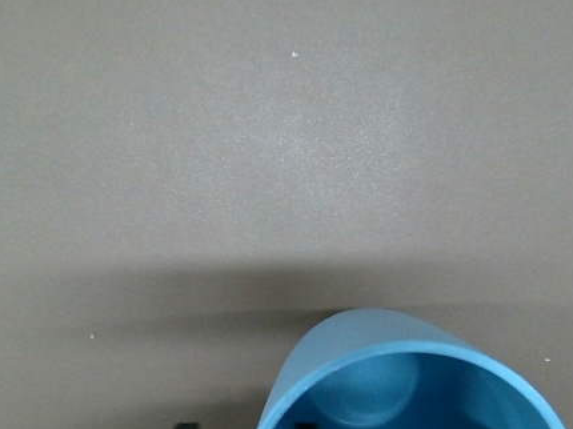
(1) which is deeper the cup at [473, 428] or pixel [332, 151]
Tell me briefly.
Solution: Pixel [332, 151], it's more distant.
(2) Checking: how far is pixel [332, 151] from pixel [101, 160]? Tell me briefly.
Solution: About 3.7 inches apart.
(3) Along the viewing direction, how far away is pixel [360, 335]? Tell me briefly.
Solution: Close to 5.9 inches.
